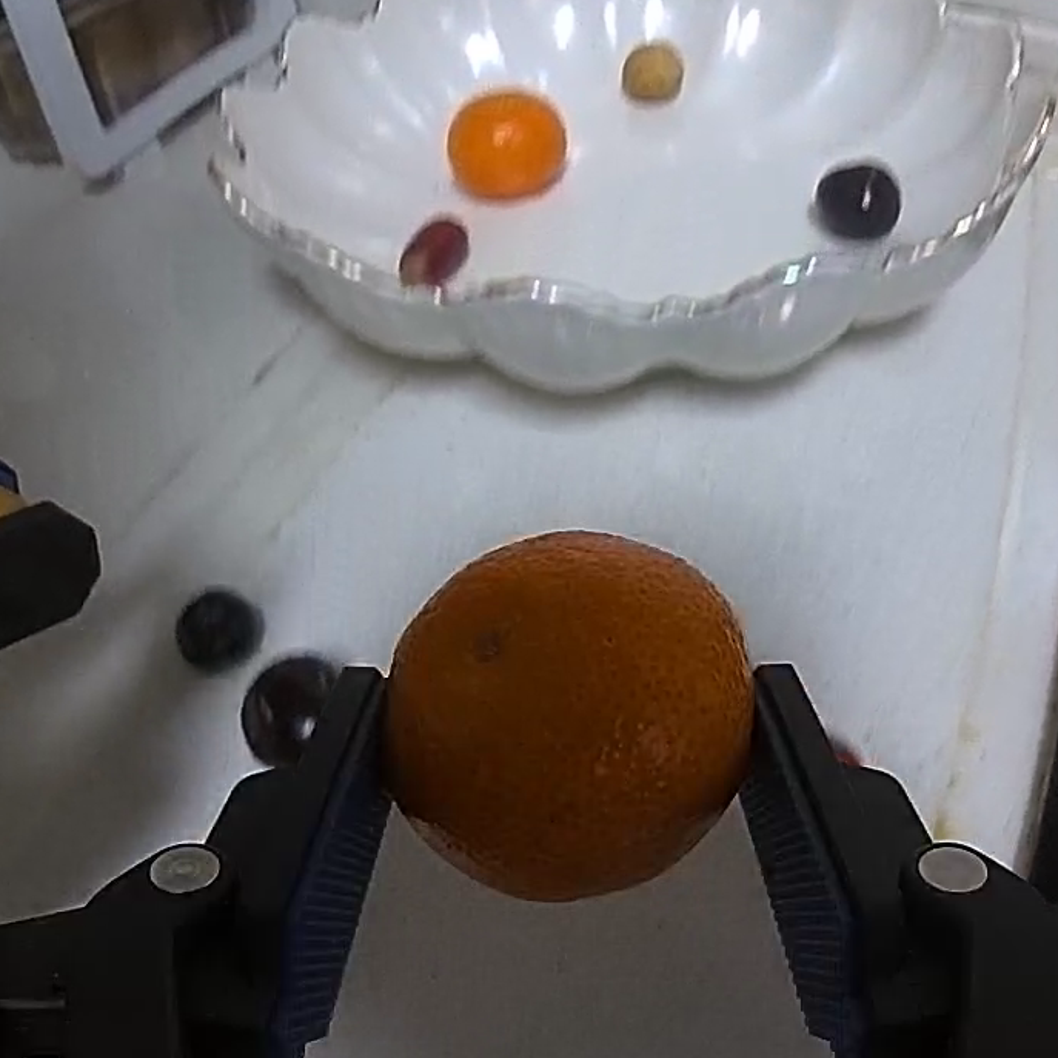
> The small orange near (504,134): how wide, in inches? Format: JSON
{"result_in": 1.7}
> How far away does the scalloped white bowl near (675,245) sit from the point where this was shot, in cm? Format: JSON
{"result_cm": 32.5}
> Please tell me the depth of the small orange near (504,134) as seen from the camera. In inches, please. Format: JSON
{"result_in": 13.0}
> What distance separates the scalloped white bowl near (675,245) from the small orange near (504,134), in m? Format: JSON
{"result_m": 0.074}
